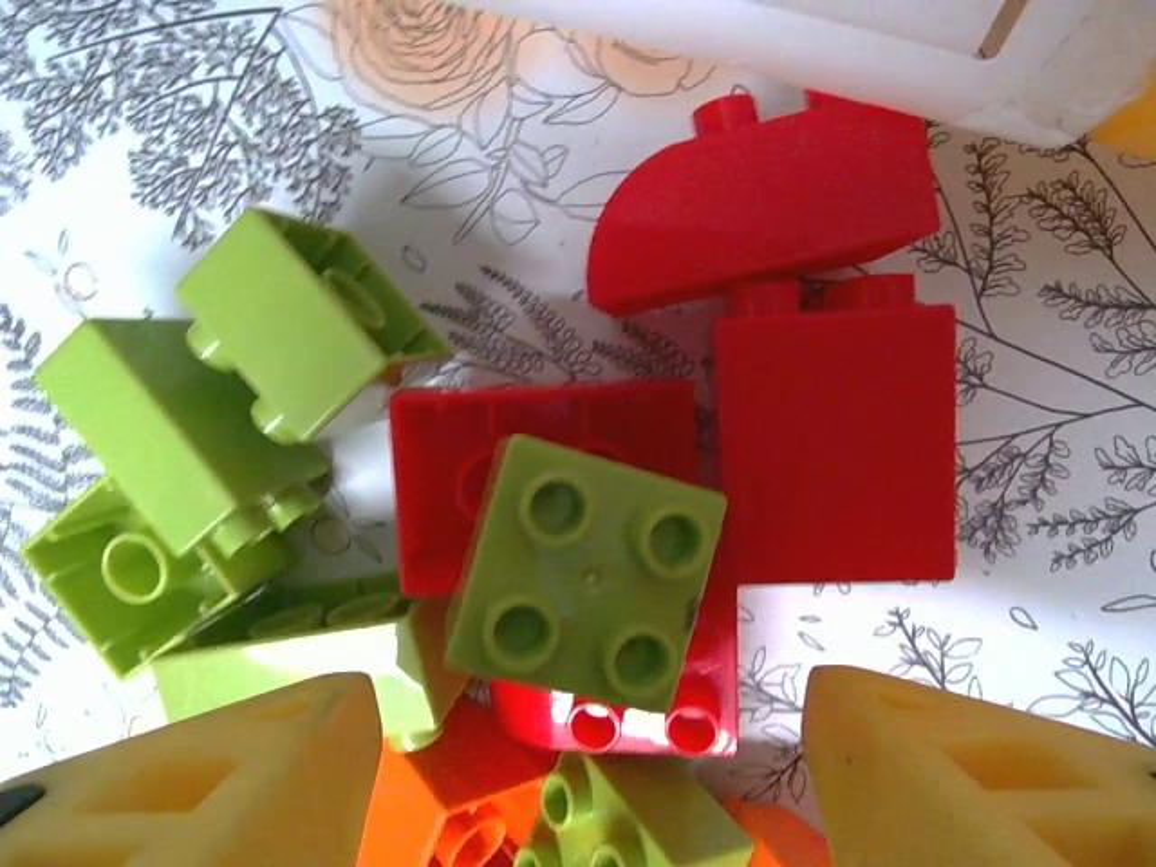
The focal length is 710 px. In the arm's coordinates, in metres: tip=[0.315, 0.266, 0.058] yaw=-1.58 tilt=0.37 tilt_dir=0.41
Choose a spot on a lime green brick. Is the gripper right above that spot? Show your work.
Lime green brick: at (587, 568)
Spot straight below the gripper: (592, 701)
Gap right in the picture ≈ -0.001 m
Gap up in the picture ≈ 0.018 m
Picture right, in the arm's axes = (cos(yaw), sin(yaw)) = (cos(-1.58), sin(-1.58)) = (-0.009, -1.000)
Picture up, in the arm's axes = (-sin(yaw), cos(yaw)) = (1.000, -0.009)
Move = gap right * picture right + gap up * picture up = -0.001 * (-0.009, -1.000) + 0.018 * (1.000, -0.009) = (0.018, 0.001) m
Target = tip + move = (0.315, 0.266) + (0.018, 0.001) = (0.333, 0.267) m
Length of the move = sqrt(0.018^2 + 0.001^2) = 0.018 m
Lined up (within 0.02 m)? 0.018 < 0.02, so yes
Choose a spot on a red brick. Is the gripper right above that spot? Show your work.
Red brick: at (432, 488)
Spot straight below the gripper: (592, 701)
Gap right in the picture ≈ -0.028 m
Gap up in the picture ≈ 0.025 m
Picture right, in the arm's axes = (cos(yaw), sin(yaw)) = (cos(-1.58), sin(-1.58)) = (-0.009, -1.000)
Picture up, in the arm's axes = (-sin(yaw), cos(yaw)) = (1.000, -0.009)
Move = gap right * picture right + gap up * picture up = -0.028 * (-0.009, -1.000) + 0.025 * (1.000, -0.009) = (0.025, 0.028) m
Target = tip + move = (0.315, 0.266) + (0.025, 0.028) = (0.340, 0.294) m
Length of the move = sqrt(0.025^2 + 0.028^2) = 0.038 m
Lined up (within 0.02 m)? 0.038 >= 0.02, so no
